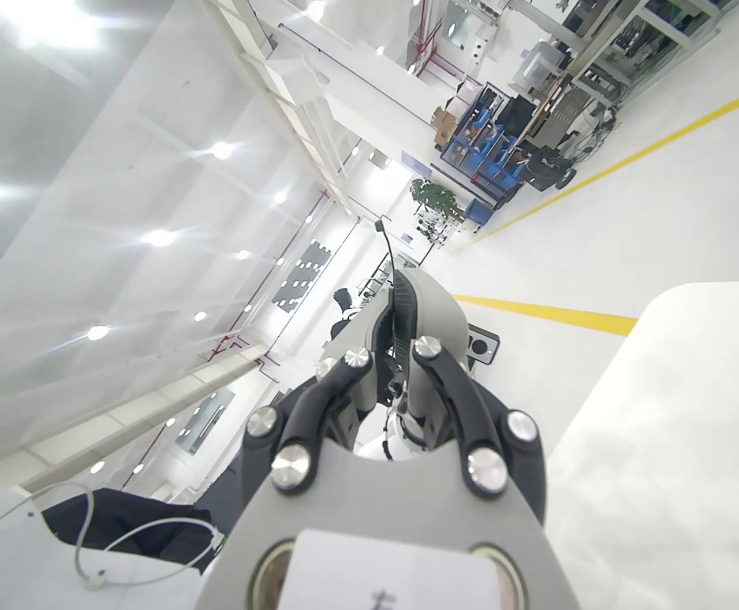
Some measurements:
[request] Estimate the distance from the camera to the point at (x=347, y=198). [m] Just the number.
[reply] 7.51
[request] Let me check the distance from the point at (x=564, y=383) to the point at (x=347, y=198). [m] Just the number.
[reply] 7.23
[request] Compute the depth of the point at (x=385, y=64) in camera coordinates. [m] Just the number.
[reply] 4.74
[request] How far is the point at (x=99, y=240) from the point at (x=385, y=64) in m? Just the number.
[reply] 5.39
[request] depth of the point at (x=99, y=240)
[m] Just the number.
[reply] 3.61
